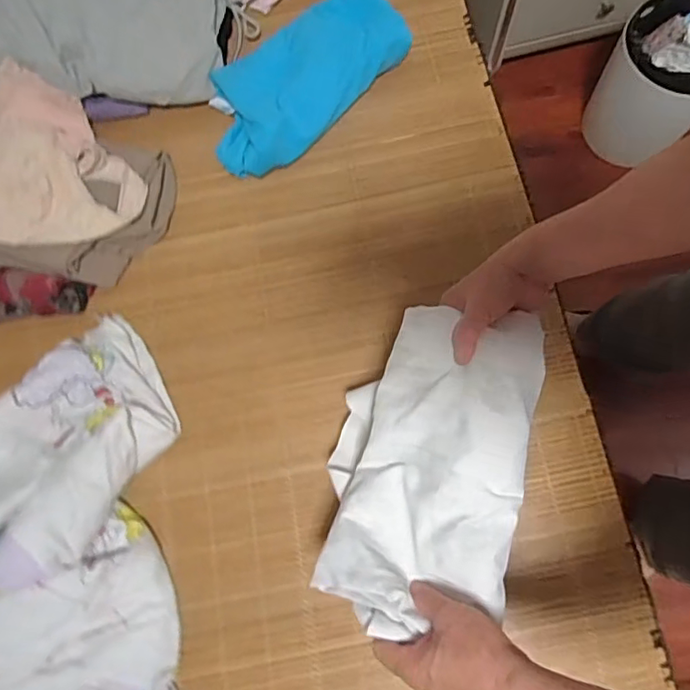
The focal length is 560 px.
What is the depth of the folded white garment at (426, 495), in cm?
54.1
